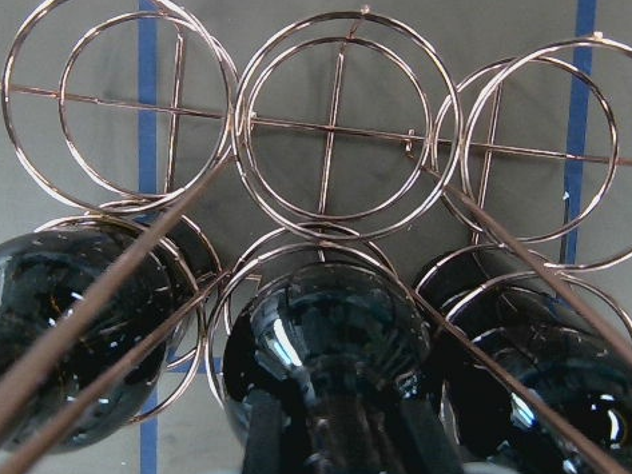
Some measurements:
Q: please estimate depth for the point at [470, 156]
A: About 13.5 in.
Q: Can you tell how far the point at [167, 26] is from the camera?
A: Roughly 13.0 in from the viewpoint.
Q: Depth reading at the point at [531, 287]?
A: 9.9 in or so.
Q: Checking: how far is the point at [531, 287] from the point at [595, 179]?
A: My estimate is 4.9 in.
Q: the depth at the point at [595, 179]?
A: Depth: 13.5 in.
Q: Give me the range from the camera to the point at [378, 351].
A: The camera is 7.3 in from the point at [378, 351].
Q: What's the 3D distance the point at [470, 156] to the point at [167, 26]?
A: Just about 7.1 in.
